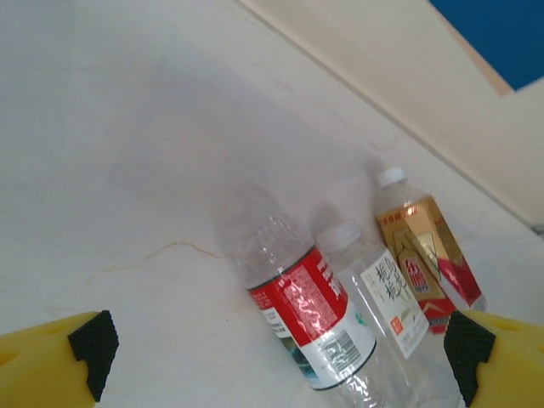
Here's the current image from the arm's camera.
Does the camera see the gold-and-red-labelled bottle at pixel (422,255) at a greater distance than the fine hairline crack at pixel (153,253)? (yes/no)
yes
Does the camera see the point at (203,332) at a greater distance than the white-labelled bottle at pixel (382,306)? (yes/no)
no
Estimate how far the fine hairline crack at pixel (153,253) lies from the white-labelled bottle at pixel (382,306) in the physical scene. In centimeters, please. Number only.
19.0
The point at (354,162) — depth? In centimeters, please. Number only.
40.6
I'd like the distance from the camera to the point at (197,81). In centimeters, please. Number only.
31.6
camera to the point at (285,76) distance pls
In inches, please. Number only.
15.3
